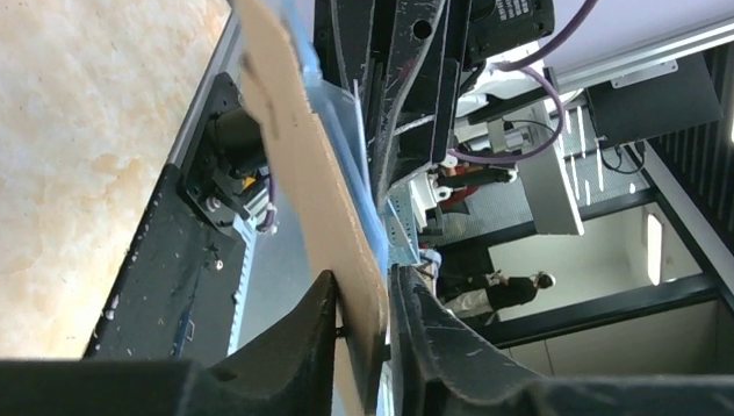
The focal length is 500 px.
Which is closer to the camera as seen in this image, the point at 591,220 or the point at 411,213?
the point at 411,213

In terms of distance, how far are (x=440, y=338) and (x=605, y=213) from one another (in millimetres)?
5613

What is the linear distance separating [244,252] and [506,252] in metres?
5.035

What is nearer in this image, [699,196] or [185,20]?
[185,20]

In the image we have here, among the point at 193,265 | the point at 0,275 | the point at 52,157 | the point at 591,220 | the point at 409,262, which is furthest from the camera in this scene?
the point at 591,220

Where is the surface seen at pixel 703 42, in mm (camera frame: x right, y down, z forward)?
(526, -259, 775)

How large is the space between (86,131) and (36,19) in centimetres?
7.4

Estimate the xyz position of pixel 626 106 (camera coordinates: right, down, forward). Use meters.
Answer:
(0.477, -0.187, 0.915)

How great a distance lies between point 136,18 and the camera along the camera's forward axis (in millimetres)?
427

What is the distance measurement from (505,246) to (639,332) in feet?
4.797

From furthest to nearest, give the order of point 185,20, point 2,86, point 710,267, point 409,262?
point 710,267
point 409,262
point 185,20
point 2,86

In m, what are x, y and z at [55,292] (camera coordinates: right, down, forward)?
(-0.169, 0.046, 0.271)

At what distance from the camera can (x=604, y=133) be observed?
930mm

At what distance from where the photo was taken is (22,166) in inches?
10.80

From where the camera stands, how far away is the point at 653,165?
4.628 meters

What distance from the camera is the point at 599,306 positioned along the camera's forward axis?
4646 millimetres

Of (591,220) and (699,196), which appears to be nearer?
(699,196)

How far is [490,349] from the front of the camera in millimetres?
90

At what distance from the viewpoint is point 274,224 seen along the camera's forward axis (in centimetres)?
56.1

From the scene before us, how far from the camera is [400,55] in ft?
0.663

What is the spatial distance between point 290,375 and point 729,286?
4840 mm

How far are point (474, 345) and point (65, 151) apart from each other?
304mm

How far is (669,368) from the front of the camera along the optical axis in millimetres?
4395
